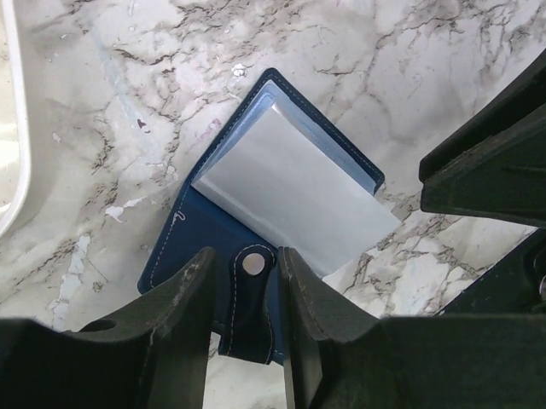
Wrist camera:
Between the spot at <364, 302> and the spot at <247, 208>, the one more in the foreground is the spot at <247, 208>.
Comparing the spot at <346, 232> with the spot at <128, 322>, the nearer to the camera is the spot at <128, 322>.
Seen from the camera, the spot at <43, 86> lies at a depth of 16.8 centimetres.
The spot at <243, 40> lies at a distance from the spot at <128, 322> of about 17.5 centimetres.
Between the spot at <83, 130> and the spot at <243, 40>, the more distant from the lens is the spot at <243, 40>.
Between the spot at <83, 130> and the spot at <247, 208>, the distance is 8.8 centimetres.
